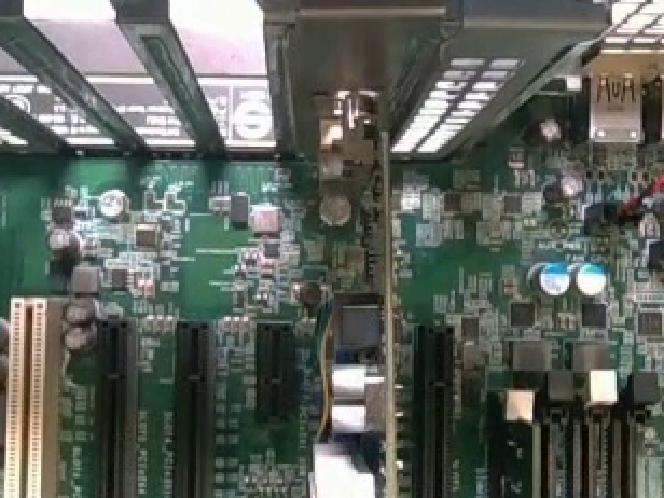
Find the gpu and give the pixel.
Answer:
(348, 367)

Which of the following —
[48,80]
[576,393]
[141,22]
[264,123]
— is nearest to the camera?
[141,22]

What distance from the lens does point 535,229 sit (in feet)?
0.743

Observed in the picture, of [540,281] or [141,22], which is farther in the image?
[540,281]

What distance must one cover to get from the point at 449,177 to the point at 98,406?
109 mm

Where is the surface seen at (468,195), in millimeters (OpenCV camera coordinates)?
(36, -14, 226)

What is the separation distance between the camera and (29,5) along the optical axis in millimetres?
116

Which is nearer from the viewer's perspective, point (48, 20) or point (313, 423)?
point (48, 20)

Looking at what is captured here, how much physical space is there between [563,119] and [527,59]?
95 millimetres

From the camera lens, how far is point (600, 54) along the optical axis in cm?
19.8

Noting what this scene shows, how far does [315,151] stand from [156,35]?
0.090 meters

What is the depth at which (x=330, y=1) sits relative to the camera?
4.57 inches

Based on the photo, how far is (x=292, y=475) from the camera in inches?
8.65

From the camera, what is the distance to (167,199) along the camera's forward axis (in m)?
0.222

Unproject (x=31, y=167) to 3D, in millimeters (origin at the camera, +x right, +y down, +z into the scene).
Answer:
(-80, -22, 221)

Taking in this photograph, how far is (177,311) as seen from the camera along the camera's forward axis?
22.1cm

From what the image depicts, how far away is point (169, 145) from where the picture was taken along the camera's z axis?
0.698ft

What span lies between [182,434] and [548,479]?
0.310ft
